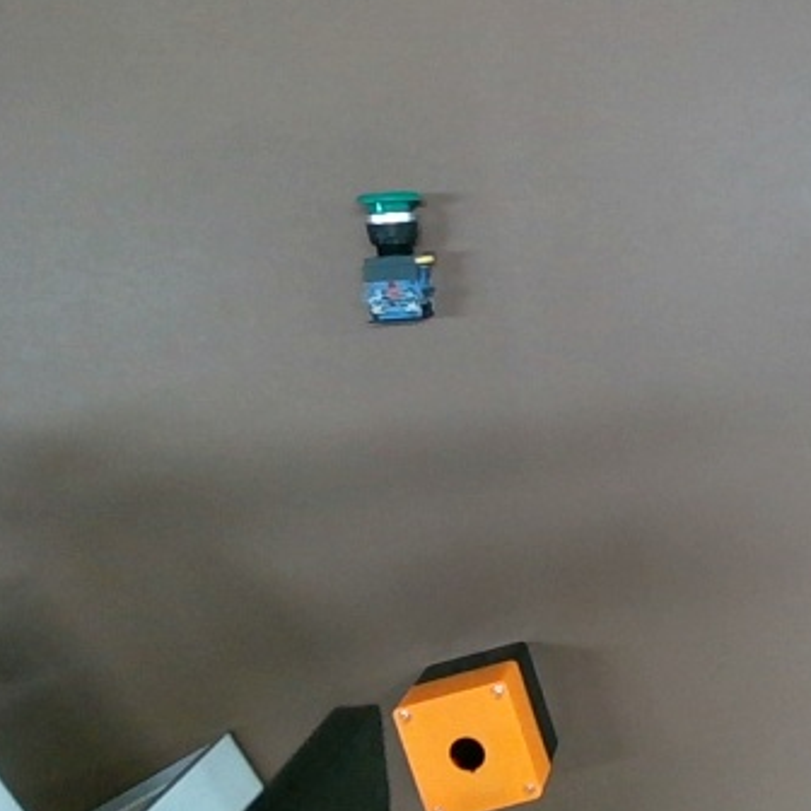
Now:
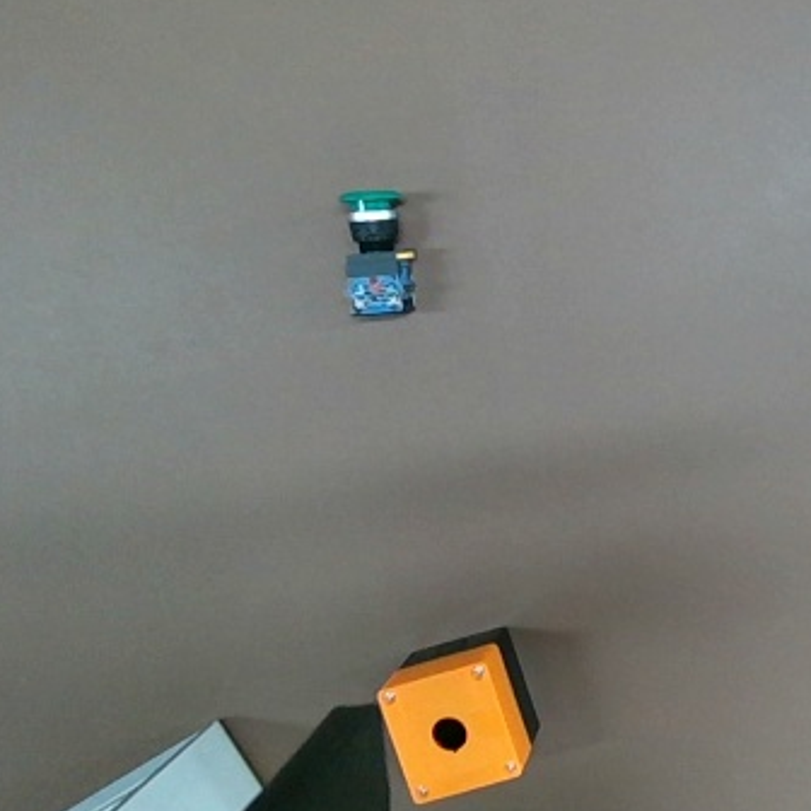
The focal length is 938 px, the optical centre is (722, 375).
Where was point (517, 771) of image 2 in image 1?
[536, 792]
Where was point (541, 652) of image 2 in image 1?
[560, 668]
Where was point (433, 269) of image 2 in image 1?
[452, 273]
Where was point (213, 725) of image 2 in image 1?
[224, 738]
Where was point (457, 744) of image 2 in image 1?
[475, 765]
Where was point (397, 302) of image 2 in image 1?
[415, 308]
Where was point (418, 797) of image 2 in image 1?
out of view
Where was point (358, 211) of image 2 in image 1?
[376, 213]
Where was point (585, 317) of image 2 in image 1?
[609, 324]
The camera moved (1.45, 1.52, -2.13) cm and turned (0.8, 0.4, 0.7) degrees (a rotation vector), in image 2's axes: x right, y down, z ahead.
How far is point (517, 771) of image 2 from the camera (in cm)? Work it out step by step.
In image 1: (536, 792)
Lens distortion: small
Without the rotation = (536, 792) rotated by (-0.8, -0.4, -0.7) degrees = (533, 811)
Parallax in y = 811 − 771 = 40 px
Pixels from centre = 811 − 375 = 436 px
Depth = (focal length × move down − pixels from centre × move ahead) ÷ parallax = (938 × 1.52 − 436 × (-2.13)) ÷ 40 = (1425.76 − (-928.68)) ÷ 40 = 2354.44 ÷ 40 = 58.9 cm
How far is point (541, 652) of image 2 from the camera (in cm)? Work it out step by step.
In image 1: (560, 668)
Lens distortion: small
Without the rotation = (560, 668) rotated by (-0.8, -0.4, -0.7) degrees = (556, 685)
Parallax in y = 685 − 652 = 33 px
Pixels from centre = 685 − 375 = 310 px
Depth = (focal length × move down − pixels from centre × move ahead) ÷ parallax = (938 × 1.52 − 310 × (-2.13)) ÷ 33 = (1425.76 − (-660.3)) ÷ 33 = 2086.06 ÷ 33 = 63.2 cm
